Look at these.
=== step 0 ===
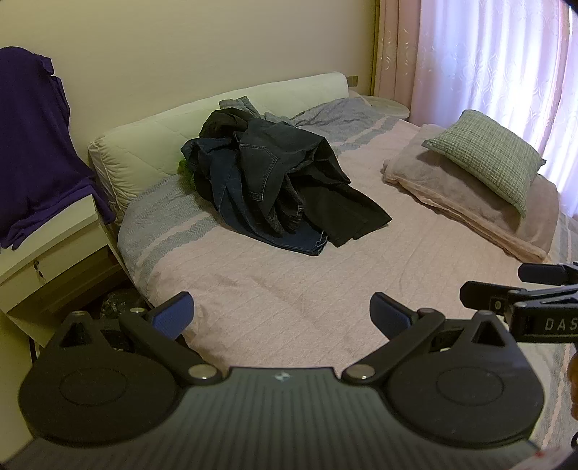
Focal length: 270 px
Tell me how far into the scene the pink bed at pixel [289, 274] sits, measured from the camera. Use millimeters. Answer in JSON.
{"value_mm": 692}
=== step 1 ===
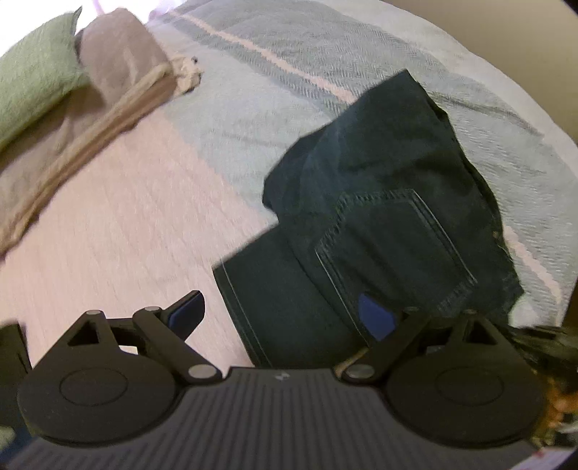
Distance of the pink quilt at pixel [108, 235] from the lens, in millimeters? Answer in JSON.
{"value_mm": 382}
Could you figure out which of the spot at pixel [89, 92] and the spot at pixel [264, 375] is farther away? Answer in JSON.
{"value": "spot at pixel [89, 92]"}
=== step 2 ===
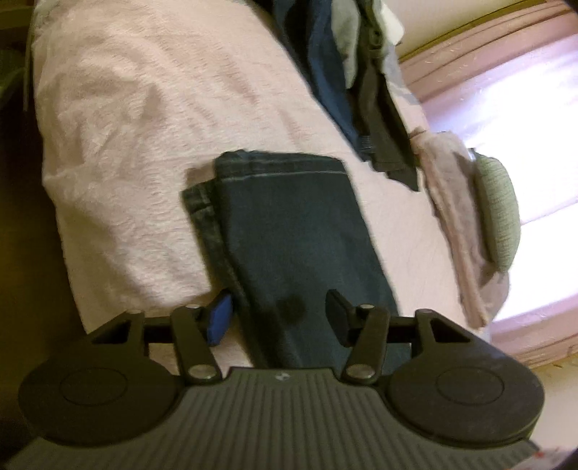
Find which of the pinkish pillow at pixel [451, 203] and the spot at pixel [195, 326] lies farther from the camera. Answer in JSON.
{"value": "pinkish pillow at pixel [451, 203]"}
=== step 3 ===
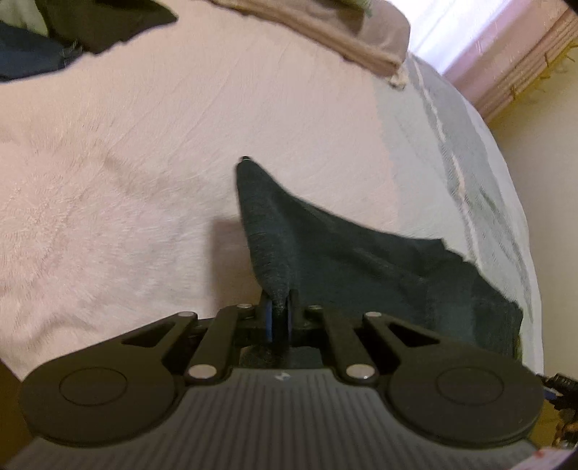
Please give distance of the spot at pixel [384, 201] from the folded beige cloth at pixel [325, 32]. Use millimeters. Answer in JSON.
{"value_mm": 522}
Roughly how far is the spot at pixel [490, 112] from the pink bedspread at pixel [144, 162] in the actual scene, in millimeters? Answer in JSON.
{"value_mm": 2362}
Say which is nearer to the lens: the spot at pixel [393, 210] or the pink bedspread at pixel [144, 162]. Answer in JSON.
{"value": "pink bedspread at pixel [144, 162]"}
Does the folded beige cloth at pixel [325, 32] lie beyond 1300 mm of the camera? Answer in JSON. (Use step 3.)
{"value": false}
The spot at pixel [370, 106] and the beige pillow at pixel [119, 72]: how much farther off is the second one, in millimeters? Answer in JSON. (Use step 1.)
{"value_mm": 129}
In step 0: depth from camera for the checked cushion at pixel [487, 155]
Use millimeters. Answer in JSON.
{"value_mm": 682}
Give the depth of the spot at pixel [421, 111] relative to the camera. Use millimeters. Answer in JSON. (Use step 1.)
{"value_mm": 225}
